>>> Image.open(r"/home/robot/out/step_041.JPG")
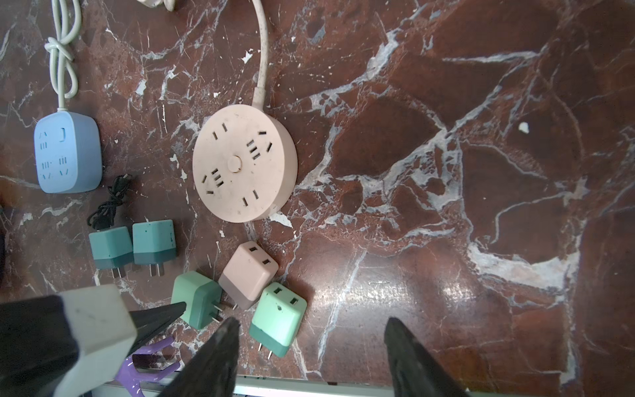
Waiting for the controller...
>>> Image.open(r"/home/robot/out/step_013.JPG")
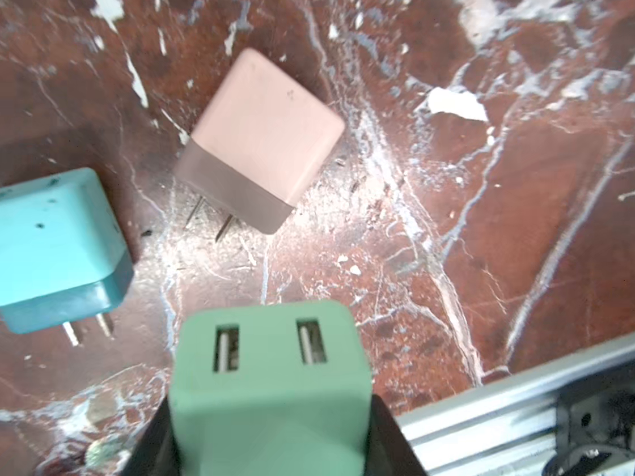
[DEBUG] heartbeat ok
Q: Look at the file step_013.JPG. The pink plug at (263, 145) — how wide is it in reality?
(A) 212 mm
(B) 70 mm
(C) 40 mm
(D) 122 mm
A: C
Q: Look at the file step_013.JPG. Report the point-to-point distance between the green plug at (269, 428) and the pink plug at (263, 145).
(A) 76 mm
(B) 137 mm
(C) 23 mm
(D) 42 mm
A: A
